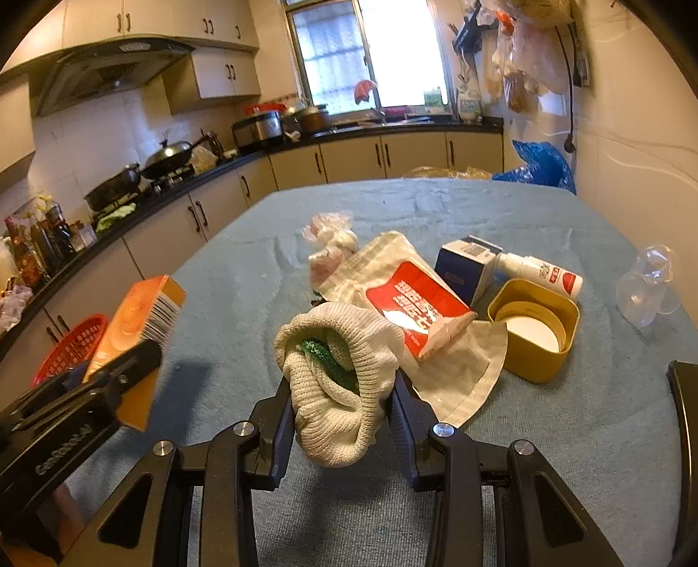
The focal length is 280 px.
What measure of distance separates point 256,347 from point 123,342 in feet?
0.34

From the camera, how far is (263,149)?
1580 mm

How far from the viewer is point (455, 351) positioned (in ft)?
0.45

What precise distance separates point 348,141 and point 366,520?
1.67 metres

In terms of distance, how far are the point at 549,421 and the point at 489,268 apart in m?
0.12

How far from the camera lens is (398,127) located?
1366 mm

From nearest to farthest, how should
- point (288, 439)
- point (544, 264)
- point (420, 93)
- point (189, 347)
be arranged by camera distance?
1. point (288, 439)
2. point (544, 264)
3. point (189, 347)
4. point (420, 93)

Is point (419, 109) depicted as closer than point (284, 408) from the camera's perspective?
No

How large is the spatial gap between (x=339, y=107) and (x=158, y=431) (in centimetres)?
236.4

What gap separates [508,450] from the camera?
61mm

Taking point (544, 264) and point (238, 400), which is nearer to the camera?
point (238, 400)

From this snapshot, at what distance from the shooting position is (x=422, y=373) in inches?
5.57

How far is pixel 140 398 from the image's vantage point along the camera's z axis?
0.382 ft

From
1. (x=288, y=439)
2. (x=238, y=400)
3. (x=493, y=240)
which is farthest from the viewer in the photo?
(x=493, y=240)

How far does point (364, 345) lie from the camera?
0.10 m

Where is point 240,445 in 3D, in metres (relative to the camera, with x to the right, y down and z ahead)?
(-0.030, 0.045, 0.063)

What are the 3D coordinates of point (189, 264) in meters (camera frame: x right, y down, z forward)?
(-0.242, -0.032, 0.370)

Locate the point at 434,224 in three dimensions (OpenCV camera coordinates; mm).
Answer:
(112, -78, 344)

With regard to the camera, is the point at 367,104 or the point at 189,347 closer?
the point at 189,347

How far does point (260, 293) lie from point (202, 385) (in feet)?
0.39

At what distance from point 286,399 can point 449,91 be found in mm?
2210

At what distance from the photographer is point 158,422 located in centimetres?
15.0

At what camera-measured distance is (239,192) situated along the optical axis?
137.1 cm
